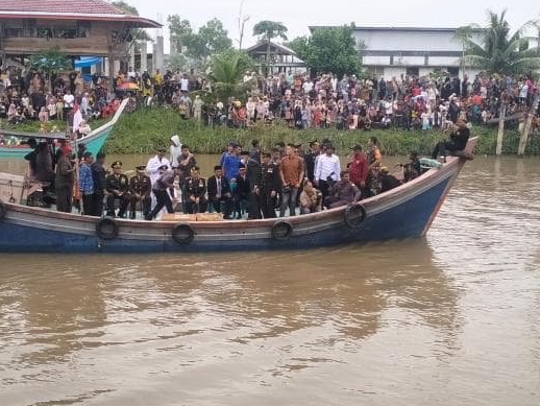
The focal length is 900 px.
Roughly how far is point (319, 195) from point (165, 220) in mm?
2496

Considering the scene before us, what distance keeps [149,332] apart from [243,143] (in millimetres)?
18853

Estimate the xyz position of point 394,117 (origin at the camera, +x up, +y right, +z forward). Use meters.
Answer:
(2.87, 4.18, 30.29)

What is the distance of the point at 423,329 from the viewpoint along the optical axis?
9.64 meters

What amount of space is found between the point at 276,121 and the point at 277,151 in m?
15.0

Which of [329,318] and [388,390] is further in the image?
[329,318]

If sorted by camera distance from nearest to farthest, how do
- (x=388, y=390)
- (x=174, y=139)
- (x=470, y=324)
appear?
1. (x=388, y=390)
2. (x=470, y=324)
3. (x=174, y=139)

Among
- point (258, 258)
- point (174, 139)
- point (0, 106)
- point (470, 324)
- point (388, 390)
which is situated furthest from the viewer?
point (0, 106)

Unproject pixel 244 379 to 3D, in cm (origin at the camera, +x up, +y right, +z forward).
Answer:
(-157, -23, 800)

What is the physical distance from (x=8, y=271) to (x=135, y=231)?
1.83 metres

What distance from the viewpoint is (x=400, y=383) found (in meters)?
7.95

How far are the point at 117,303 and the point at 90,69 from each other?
988 inches

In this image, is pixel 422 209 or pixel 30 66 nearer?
pixel 422 209

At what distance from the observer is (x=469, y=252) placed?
1387 cm

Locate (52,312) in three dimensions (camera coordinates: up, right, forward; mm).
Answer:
(-1225, -2432, 10023)

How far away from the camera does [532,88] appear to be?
99.5 ft

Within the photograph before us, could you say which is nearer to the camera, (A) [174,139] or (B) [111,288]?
(B) [111,288]

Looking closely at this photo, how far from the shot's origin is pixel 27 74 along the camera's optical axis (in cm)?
3015

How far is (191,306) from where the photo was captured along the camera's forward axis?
10.4m

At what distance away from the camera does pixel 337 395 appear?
769 centimetres

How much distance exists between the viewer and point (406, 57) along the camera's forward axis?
165 feet

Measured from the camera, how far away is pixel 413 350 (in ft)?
29.3

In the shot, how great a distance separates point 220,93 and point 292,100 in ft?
7.90
